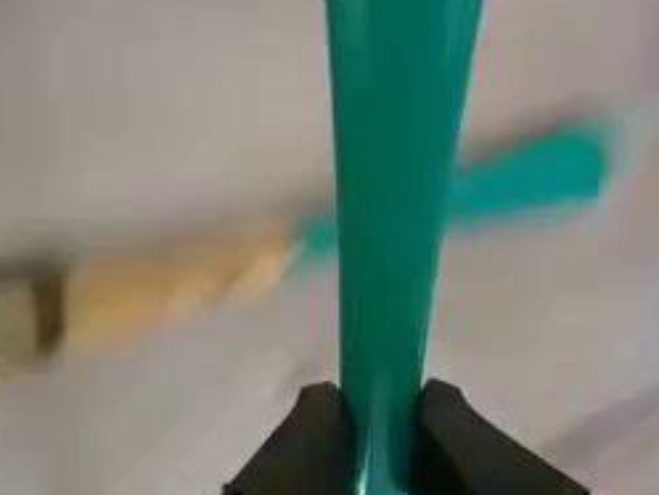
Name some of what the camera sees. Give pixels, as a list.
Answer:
- green-handled utensil (406,86)

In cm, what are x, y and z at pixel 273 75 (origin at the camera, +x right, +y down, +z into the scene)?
(-1.1, -3.3, 16.5)

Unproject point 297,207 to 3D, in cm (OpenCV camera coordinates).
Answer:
(-0.7, -0.8, 17.8)

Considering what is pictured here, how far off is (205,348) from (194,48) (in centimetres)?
5.9

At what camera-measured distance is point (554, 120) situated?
22.2 cm

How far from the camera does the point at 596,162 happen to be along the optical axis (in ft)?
0.769

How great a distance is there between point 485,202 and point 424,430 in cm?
13.1

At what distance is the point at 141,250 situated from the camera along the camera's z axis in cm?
15.8

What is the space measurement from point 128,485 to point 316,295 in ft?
0.186

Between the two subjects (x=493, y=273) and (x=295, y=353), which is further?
(x=493, y=273)

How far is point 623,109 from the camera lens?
0.239 meters

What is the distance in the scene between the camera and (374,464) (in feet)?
0.308

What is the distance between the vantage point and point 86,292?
0.153 m

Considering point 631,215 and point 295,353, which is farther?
point 631,215

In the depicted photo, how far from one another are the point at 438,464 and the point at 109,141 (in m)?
0.091

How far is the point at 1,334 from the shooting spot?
0.475ft

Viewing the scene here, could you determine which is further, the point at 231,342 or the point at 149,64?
the point at 231,342

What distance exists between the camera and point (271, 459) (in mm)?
80
